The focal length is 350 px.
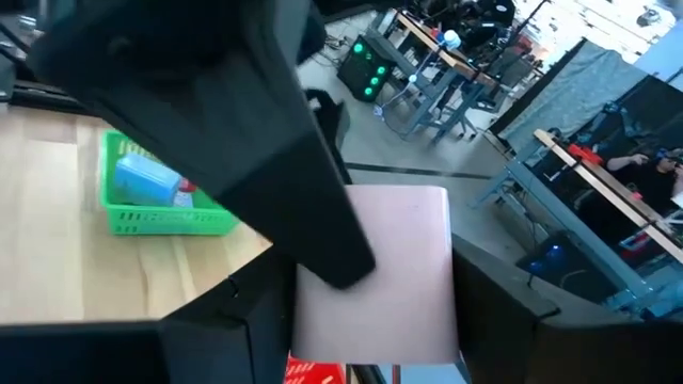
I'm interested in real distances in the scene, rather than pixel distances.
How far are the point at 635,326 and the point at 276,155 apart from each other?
66 mm

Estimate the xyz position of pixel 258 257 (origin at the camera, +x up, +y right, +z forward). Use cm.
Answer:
(-1.7, -2.0, 8.6)

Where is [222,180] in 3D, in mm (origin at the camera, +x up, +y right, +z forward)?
(2, -26, 77)

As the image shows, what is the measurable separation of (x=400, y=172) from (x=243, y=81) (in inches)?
110.63

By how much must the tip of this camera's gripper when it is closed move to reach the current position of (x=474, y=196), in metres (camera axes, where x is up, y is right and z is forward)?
(-0.049, 1.260, 3.158)

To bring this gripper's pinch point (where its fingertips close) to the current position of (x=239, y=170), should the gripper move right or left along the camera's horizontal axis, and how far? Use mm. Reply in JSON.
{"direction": "left", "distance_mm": 33}

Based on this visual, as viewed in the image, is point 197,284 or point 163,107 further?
point 197,284

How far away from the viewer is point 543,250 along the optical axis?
2.434 meters

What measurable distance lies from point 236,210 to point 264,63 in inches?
1.29

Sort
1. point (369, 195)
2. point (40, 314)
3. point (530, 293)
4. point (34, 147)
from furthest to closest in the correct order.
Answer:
point (34, 147), point (40, 314), point (369, 195), point (530, 293)

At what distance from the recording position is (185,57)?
7.4cm

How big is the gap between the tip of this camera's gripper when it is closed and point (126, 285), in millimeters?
315

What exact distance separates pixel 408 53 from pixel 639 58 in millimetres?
2479

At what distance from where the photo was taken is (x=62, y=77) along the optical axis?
0.068m

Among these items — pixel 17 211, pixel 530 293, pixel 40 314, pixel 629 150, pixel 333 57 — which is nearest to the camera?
pixel 530 293

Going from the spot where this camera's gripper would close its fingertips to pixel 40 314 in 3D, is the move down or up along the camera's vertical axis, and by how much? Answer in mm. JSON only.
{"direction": "down", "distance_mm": 83}

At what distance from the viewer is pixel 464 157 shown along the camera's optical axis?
393.6cm

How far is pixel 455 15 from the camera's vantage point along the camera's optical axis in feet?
10.436

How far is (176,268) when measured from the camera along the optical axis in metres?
0.366

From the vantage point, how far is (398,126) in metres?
3.483

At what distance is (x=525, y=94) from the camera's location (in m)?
4.734

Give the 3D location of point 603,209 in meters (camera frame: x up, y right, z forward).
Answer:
(-0.145, 1.905, 2.479)

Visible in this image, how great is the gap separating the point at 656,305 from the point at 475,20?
2653 millimetres

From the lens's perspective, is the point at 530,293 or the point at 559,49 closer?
the point at 530,293

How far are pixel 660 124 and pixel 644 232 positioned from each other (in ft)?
4.398

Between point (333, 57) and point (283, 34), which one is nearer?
point (283, 34)

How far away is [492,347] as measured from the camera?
0.242 ft
